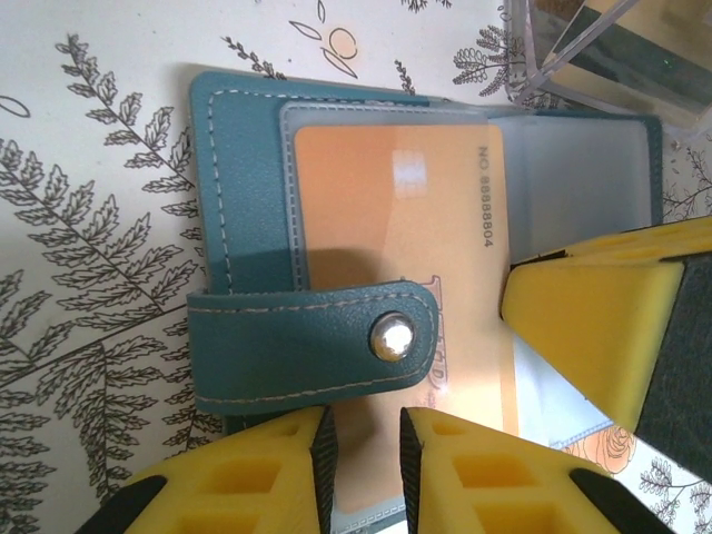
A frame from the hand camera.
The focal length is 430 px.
Question: For the hand to aim right at the orange credit card seen at (404,200), up or down according to its camera?
Answer: up

Question: how much do we shift the wrist sideways to center the fingers on the orange credit card seen at (404,200)
Measure in cm.
Answer: 0.8 centimetres right

Question: What is the depth gap between the gripper fingertips and the orange credit card seen at (404,200), along the approach direction only? Measure in cm.
Answer: 2.7 centimetres

